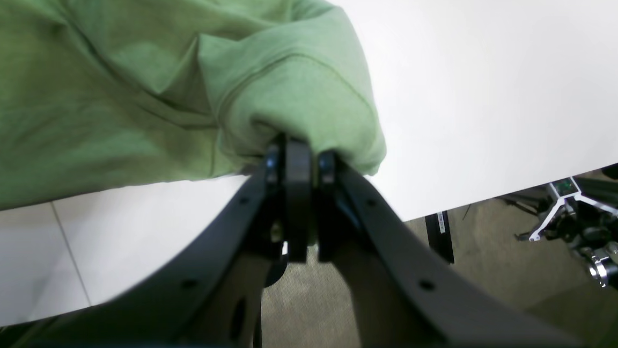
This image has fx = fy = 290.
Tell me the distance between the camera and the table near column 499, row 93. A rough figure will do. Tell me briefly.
I'd estimate 32 cm.
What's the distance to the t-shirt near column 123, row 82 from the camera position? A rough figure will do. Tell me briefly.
I'd estimate 23 cm.
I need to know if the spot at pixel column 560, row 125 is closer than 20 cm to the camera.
No.
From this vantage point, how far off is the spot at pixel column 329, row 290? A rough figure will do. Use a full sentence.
The spot at pixel column 329, row 290 sits about 105 cm away.
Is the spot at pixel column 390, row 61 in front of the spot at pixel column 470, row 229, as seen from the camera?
Yes.
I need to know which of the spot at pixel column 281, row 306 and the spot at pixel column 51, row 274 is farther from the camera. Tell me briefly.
Farther: the spot at pixel column 281, row 306
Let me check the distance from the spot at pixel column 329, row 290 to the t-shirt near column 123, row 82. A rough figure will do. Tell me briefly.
I get 98 cm.
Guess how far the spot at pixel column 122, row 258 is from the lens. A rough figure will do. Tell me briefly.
The depth is 28 cm.
